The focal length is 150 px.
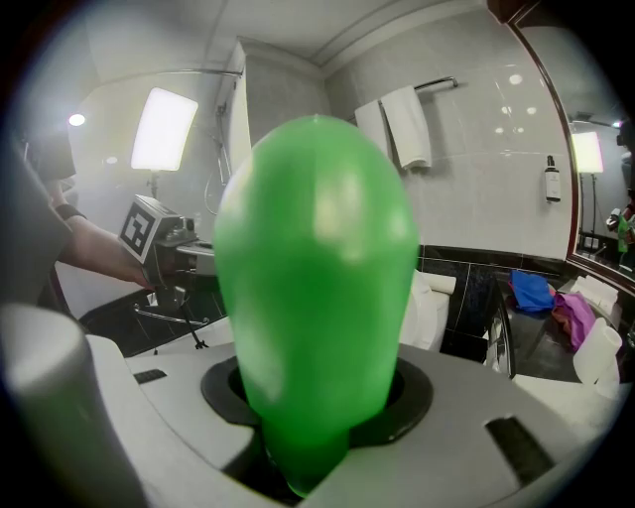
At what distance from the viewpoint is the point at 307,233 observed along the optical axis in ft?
0.140

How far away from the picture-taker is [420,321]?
1.692 ft

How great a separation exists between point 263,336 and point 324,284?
0.097 ft

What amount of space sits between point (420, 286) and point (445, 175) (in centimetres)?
49.8

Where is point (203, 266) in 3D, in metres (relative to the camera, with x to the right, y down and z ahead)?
(-0.145, 0.011, 0.162)

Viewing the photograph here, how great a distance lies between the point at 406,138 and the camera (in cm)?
47.4

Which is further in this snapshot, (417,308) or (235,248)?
(417,308)

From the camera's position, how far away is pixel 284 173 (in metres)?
0.044

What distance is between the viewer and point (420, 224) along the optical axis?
0.647 m

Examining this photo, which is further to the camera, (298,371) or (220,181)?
(220,181)

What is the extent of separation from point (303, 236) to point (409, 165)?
2.376ft

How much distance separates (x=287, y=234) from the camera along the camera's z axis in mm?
43

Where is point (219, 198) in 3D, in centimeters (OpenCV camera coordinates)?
(-69.8, -41.5, 90.3)

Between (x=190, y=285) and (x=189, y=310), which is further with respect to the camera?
(x=189, y=310)

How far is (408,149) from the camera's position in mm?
484

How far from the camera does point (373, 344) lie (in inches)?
1.85
